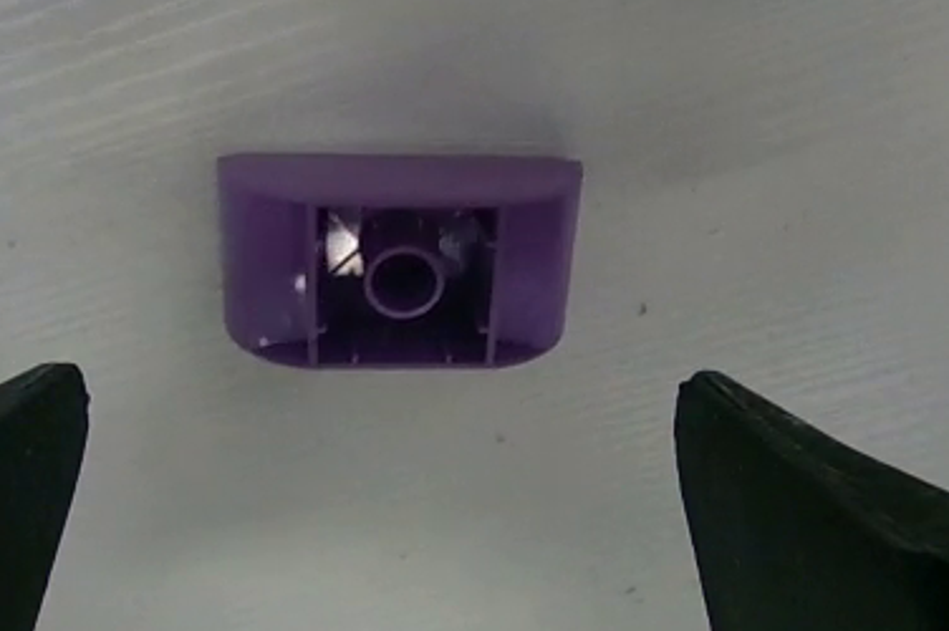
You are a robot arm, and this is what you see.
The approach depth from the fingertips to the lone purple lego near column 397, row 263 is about 0.9 inches.
